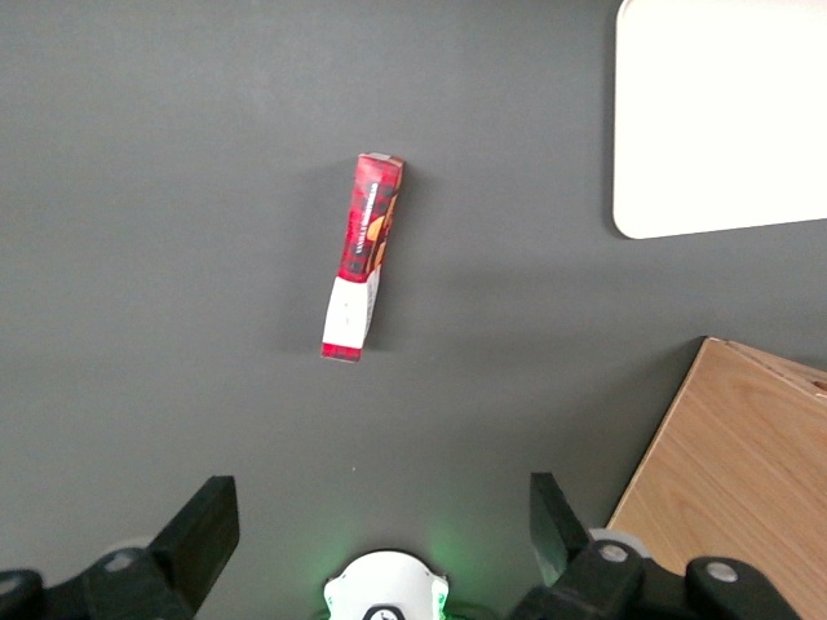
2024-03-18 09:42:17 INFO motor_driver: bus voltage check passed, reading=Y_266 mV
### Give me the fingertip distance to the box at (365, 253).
approx 355 mm

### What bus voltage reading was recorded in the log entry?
Y_266 mV

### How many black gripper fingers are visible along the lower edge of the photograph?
Two

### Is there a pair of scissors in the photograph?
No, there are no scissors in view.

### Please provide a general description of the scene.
A slender red and white package lies on a plain grey surface. A white object with rounded corners is partly visible at the upper right, and a wooden object is partly visible at the lower right. Black gripper parts and a white rounded component with a green glow appear along the bottom edge.

